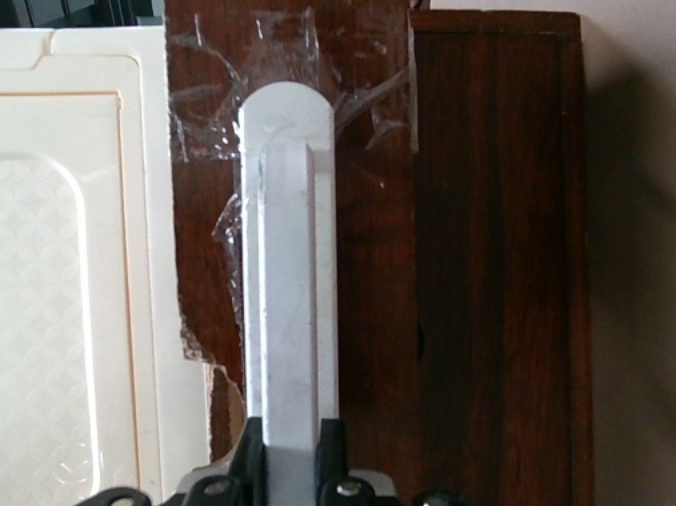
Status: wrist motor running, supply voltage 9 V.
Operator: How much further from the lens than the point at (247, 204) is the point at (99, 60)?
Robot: 0.128 metres
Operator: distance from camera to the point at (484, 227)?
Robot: 0.293 metres
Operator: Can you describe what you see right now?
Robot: I see a pale, round-ended bar in front of dark brown wooden panels with clear plastic film on them, a cream-coloured plastic panel on the left, and black parts with screws at the bottom.
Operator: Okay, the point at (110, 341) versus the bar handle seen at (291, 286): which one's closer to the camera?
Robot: the bar handle seen at (291, 286)
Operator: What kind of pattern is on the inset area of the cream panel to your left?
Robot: It has a faint raised pattern of repeating, overlapping circle-like shapes.
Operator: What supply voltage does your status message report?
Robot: The status message reports a supply voltage of 9 V.
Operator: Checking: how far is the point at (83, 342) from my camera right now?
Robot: 0.280 metres
